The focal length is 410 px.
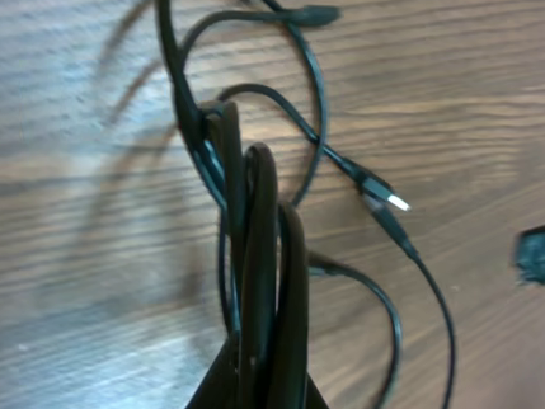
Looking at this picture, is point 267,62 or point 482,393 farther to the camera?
point 482,393

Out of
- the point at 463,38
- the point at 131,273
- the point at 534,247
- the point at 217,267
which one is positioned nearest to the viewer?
the point at 534,247

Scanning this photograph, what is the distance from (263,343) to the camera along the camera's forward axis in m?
0.071

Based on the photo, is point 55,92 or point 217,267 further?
point 217,267

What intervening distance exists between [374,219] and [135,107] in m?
0.162

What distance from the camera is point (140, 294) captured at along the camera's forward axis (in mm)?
203

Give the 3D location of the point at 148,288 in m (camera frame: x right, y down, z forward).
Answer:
(-0.062, 0.042, 0.205)

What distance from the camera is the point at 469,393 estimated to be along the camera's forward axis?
33.7cm

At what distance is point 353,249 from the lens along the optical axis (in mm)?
265

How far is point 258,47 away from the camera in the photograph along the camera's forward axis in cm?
22.1

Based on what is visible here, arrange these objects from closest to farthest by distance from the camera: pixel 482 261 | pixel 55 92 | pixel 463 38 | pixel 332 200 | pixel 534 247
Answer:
pixel 534 247 → pixel 55 92 → pixel 332 200 → pixel 463 38 → pixel 482 261

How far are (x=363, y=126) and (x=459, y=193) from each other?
10.2cm

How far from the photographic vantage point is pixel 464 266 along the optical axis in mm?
318

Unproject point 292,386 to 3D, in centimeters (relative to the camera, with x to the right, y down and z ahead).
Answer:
(0.3, 2.9, 6.6)

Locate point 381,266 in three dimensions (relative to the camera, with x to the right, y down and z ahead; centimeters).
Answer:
(7.3, 4.1, 27.7)

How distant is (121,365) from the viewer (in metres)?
0.202

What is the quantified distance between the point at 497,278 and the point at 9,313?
0.341 metres

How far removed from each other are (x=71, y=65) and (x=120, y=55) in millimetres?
22

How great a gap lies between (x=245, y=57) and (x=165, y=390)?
180mm

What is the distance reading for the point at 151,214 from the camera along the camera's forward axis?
20.2 centimetres

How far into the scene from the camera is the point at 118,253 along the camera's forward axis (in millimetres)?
197

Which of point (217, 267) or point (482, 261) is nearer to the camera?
point (217, 267)

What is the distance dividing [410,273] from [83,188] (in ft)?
0.717
